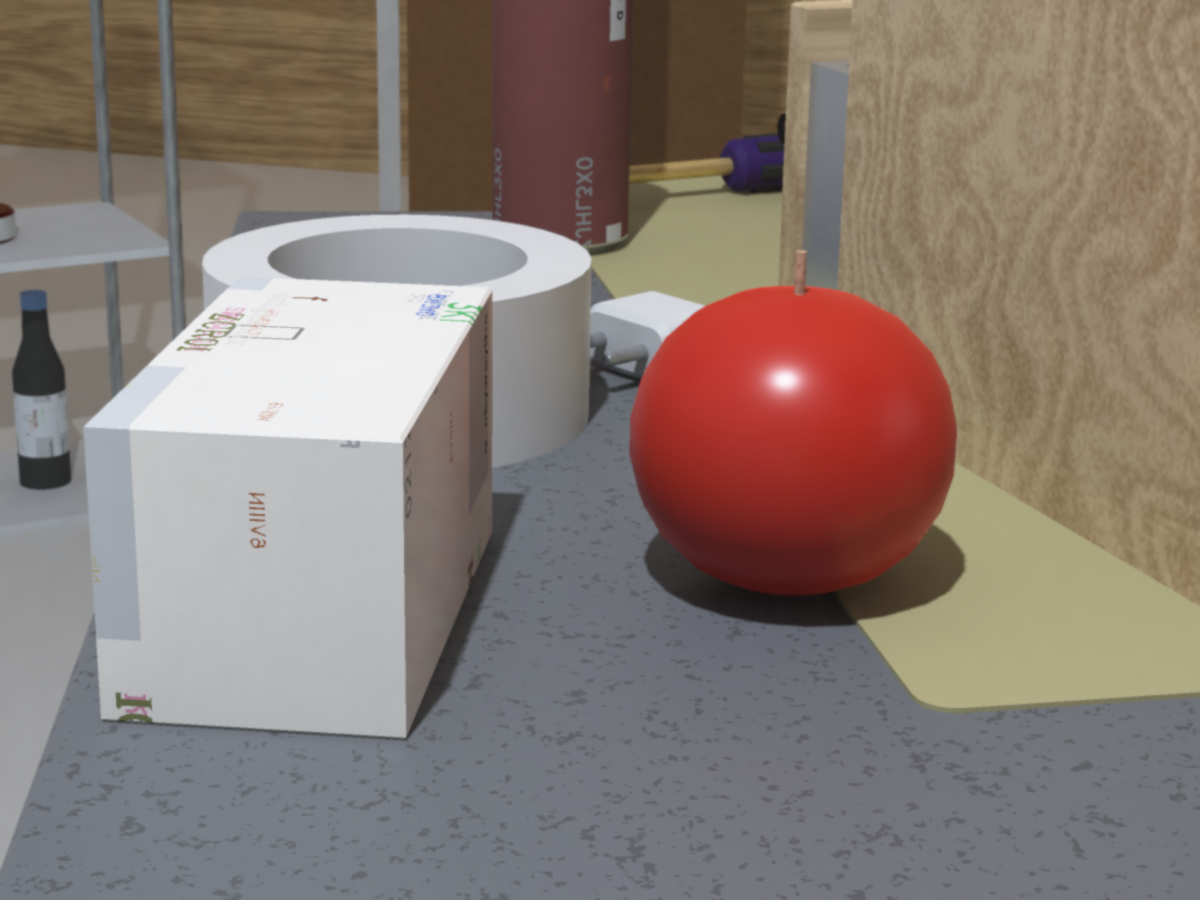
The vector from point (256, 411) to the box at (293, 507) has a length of 2.3 cm.
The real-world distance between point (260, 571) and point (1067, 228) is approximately 23.5 cm.
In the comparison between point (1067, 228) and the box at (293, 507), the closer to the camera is the box at (293, 507).
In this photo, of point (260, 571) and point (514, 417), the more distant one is point (514, 417).
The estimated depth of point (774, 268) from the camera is 83.8 cm.
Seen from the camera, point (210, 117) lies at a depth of 447.0 cm.
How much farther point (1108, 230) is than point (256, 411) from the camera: 9.7 cm.
